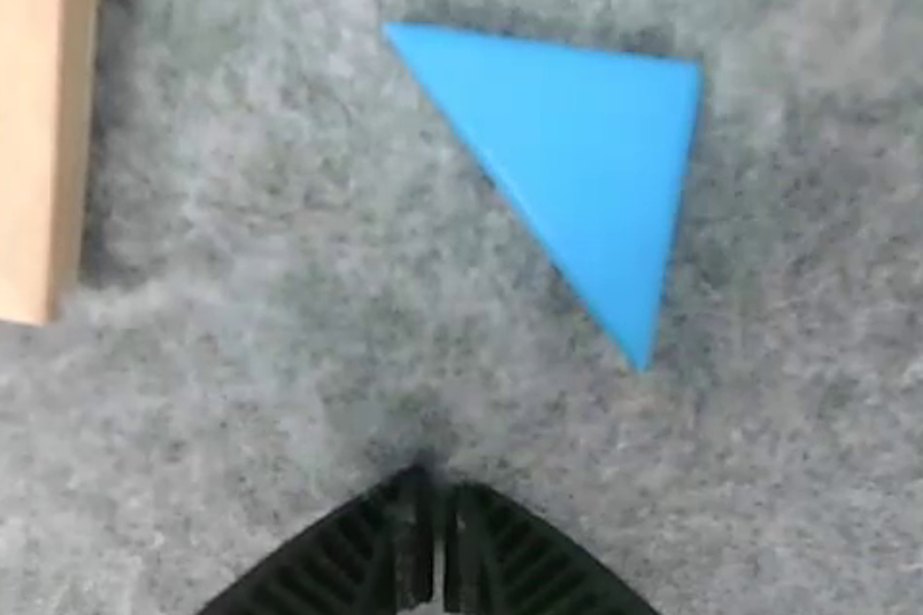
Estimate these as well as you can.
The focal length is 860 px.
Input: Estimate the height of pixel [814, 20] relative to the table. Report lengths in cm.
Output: 0.0 cm
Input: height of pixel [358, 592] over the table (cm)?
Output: 2.1 cm
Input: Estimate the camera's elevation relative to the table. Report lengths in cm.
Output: 10.5 cm
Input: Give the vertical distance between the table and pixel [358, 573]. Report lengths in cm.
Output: 1.7 cm
